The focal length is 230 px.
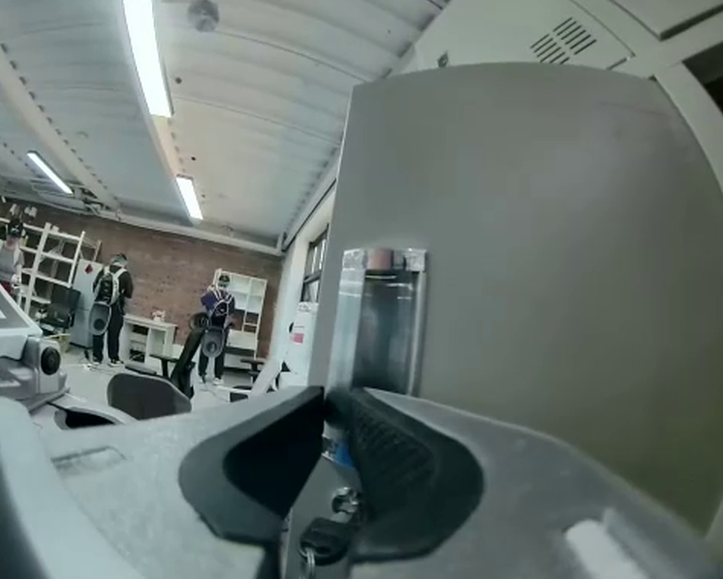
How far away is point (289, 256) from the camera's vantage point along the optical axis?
4.153 m

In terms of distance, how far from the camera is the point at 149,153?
192.8cm

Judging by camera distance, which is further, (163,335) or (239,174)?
(163,335)

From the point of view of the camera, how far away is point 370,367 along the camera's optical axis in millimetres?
110

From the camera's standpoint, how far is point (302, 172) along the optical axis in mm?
2599

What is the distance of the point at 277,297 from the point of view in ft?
14.647

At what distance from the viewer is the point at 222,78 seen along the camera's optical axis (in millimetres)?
1238

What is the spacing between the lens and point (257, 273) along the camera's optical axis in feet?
14.598

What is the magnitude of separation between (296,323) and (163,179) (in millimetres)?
3312

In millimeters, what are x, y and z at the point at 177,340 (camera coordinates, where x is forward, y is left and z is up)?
(3644, 3536, -1061)

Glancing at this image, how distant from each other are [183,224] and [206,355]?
270.2 cm

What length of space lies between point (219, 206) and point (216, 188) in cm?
61.4

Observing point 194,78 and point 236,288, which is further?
point 236,288

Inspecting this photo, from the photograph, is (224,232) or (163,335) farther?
(224,232)

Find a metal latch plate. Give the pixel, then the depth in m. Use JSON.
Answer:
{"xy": [373, 314], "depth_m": 0.111}

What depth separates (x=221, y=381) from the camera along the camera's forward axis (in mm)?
3119

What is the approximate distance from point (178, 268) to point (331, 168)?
3.770 m

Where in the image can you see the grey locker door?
(536, 279)

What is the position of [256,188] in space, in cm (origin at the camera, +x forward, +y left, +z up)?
(291.8, 150.4, 145.7)
